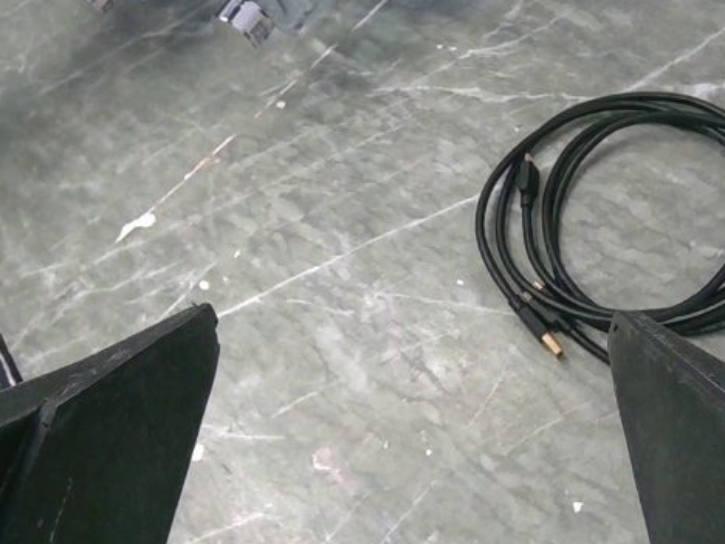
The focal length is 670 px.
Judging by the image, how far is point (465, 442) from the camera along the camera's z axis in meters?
0.349

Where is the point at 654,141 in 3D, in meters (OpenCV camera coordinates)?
(0.171, -0.076, 0.374)

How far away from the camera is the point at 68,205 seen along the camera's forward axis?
1.745 feet

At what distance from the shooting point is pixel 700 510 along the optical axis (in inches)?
3.72

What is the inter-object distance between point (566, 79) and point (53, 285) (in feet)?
1.256

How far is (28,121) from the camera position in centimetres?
59.2

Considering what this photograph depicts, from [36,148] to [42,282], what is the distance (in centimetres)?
13.3

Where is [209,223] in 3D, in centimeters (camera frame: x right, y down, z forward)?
(-10.3, -3.3, 47.3)

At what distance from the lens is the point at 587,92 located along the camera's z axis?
40.3 centimetres

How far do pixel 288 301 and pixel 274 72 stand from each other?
0.623 ft

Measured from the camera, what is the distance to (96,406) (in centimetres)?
10.3

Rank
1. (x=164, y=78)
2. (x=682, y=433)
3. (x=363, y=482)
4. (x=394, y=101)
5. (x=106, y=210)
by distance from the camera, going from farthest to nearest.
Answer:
(x=164, y=78) → (x=106, y=210) → (x=394, y=101) → (x=363, y=482) → (x=682, y=433)

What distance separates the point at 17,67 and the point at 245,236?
33.1 centimetres

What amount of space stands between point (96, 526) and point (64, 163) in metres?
0.504

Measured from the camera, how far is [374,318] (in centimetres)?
39.7

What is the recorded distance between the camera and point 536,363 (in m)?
0.351

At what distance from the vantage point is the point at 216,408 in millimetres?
413

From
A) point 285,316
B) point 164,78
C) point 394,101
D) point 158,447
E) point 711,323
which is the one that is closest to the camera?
point 158,447

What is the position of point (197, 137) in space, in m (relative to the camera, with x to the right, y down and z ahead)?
(-0.121, -0.100, 0.511)

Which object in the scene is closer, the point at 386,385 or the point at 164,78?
the point at 386,385

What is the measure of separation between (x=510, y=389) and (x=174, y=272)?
242 mm

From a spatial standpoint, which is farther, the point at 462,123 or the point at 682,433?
the point at 462,123
